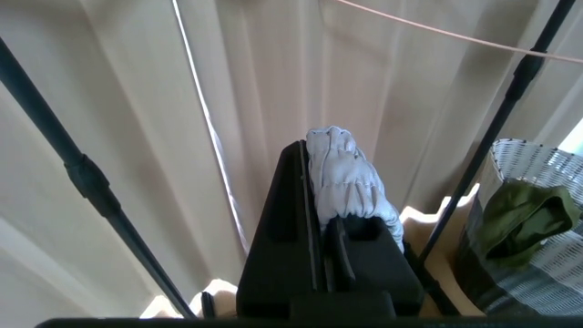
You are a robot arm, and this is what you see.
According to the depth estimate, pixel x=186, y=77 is 0.475 meters from the camera.
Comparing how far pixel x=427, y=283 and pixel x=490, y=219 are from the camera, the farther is pixel x=427, y=283.
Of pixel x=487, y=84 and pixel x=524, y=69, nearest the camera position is pixel x=524, y=69.
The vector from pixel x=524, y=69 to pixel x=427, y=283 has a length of 0.771 meters.
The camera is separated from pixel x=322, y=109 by 0.679 meters.
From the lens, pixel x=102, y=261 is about 0.741 meters away.
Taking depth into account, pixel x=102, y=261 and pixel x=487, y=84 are 1.094 meters apart.
